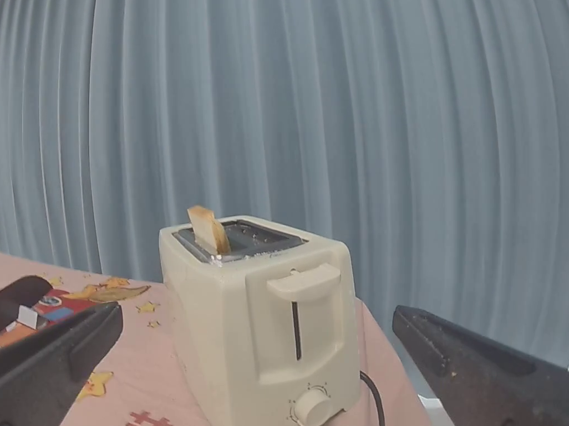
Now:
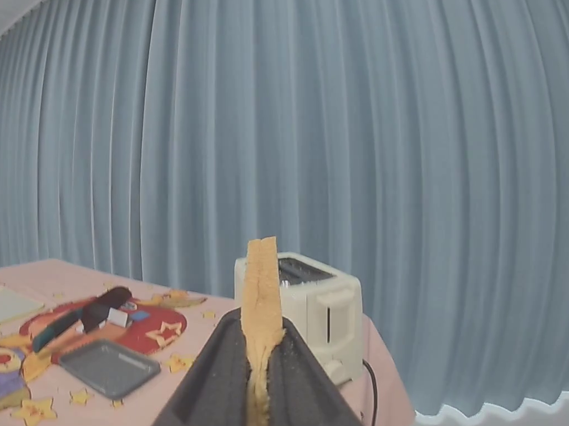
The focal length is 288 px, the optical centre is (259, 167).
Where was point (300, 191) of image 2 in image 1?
[267, 152]
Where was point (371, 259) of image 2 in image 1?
[354, 224]
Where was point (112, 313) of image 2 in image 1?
[23, 311]
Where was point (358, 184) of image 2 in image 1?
[334, 139]
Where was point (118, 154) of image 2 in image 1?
[66, 130]
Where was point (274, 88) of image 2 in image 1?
[231, 37]
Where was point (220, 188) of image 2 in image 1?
[176, 156]
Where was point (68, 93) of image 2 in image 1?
[15, 71]
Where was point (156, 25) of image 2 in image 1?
out of view
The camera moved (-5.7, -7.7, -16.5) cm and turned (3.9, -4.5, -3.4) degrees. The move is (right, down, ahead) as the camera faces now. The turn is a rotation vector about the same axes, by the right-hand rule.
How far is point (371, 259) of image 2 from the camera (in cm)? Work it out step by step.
Same point in image 1: (354, 224)
Lens distortion: too large to triangulate
Estimated depth: about 104.7 cm
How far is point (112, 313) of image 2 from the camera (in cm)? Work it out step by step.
Same point in image 1: (23, 311)
Lens distortion: too large to triangulate
Estimated depth: about 53.6 cm
